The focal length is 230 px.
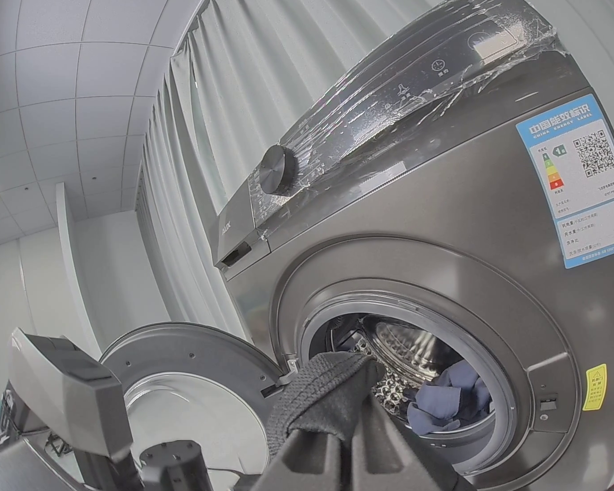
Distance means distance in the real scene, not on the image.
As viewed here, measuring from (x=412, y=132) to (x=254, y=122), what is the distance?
1.164 meters

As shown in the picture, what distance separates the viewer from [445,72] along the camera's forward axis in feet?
0.421

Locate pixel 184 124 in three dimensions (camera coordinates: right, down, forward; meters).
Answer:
(-0.929, -0.900, 1.551)

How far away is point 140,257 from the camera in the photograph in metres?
3.479

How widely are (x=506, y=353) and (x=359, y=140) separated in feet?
0.770

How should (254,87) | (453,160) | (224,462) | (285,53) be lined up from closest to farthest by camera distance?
(453,160)
(224,462)
(285,53)
(254,87)

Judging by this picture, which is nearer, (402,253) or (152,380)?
(402,253)

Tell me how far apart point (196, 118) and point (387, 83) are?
1720 mm

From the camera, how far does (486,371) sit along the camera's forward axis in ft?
0.513

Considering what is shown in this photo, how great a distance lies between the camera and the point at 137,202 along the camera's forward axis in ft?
11.288

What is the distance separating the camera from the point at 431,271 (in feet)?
0.621

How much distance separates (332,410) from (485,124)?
19.4 centimetres

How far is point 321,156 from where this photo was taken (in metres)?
0.227

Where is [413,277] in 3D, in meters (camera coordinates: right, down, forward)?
(0.101, 0.029, 0.203)

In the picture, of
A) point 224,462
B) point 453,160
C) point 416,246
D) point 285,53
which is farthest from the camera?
point 285,53

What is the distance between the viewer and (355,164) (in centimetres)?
20.6

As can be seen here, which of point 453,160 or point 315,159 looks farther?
point 315,159

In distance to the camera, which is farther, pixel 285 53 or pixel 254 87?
pixel 254 87

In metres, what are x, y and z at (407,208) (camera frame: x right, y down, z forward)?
(0.084, -0.033, 0.183)

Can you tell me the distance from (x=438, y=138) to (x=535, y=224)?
0.318ft

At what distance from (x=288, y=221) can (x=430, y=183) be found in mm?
175

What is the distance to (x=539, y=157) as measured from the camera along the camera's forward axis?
0.104m

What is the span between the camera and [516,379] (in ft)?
0.461
